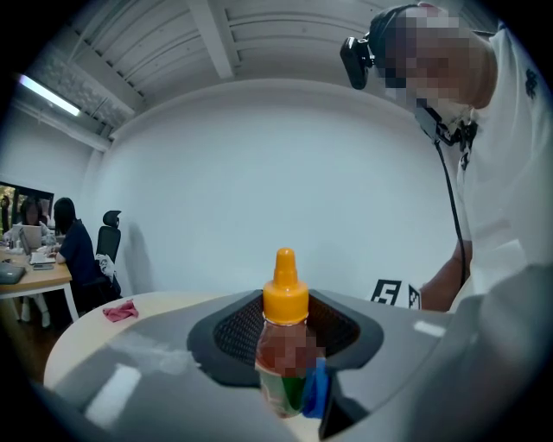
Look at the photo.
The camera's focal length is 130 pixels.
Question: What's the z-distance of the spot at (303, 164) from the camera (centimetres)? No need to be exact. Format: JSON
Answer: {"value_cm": 91}

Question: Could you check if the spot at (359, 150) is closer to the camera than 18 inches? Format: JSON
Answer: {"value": false}

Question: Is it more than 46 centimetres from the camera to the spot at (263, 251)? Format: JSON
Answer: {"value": true}

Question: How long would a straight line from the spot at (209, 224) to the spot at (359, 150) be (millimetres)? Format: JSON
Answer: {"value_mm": 1336}

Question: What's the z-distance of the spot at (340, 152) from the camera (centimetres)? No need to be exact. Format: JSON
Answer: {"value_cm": 91}

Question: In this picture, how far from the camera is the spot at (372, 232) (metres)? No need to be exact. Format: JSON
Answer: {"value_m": 0.85}

